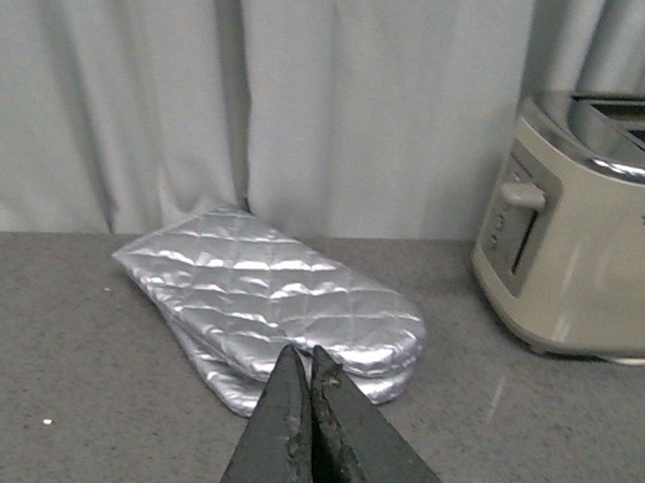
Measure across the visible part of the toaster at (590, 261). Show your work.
Real size ≈ 22.9 cm
Edge pixels: (590, 96), (590, 354)
Size in the image = 354 - 96 = 258 px
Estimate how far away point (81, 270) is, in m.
0.591
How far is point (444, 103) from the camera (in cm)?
56.4
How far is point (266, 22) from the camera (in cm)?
49.8
